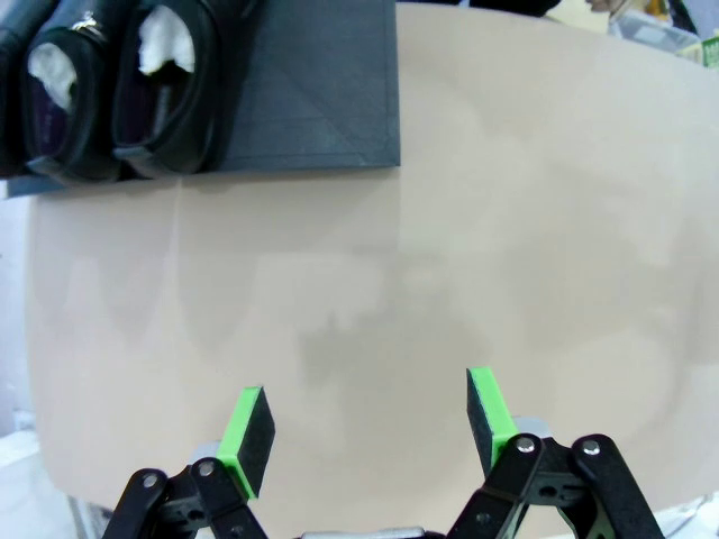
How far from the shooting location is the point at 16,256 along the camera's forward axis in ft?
1.391

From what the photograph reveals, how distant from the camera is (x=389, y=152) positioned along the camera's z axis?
31.6cm

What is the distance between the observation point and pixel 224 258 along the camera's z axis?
0.382 meters

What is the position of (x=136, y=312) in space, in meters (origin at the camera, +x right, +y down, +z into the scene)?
(-0.239, 0.039, 0.384)

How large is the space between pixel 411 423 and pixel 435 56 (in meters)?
0.372

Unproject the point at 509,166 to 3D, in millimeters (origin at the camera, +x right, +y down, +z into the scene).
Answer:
(144, -107, 376)

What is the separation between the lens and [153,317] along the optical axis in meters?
0.383

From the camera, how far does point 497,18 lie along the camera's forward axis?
37.9 cm

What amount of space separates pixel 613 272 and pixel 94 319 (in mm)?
563

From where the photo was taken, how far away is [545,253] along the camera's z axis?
0.373 m

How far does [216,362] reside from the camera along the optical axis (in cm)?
38.0

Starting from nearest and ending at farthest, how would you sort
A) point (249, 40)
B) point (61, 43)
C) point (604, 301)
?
point (61, 43) → point (249, 40) → point (604, 301)

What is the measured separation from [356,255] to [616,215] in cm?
27.7

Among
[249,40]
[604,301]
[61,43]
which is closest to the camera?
[61,43]

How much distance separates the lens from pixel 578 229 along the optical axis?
0.373 meters

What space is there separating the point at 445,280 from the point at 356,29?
0.776 feet

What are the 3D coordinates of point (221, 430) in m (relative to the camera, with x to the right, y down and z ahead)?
(-0.144, 0.158, 0.378)

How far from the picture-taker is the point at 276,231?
381 millimetres

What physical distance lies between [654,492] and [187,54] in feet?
2.181

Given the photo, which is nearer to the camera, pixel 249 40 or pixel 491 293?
pixel 249 40

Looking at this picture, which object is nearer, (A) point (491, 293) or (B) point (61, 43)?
(B) point (61, 43)

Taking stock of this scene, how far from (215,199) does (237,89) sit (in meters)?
0.118

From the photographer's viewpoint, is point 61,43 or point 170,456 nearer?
point 61,43
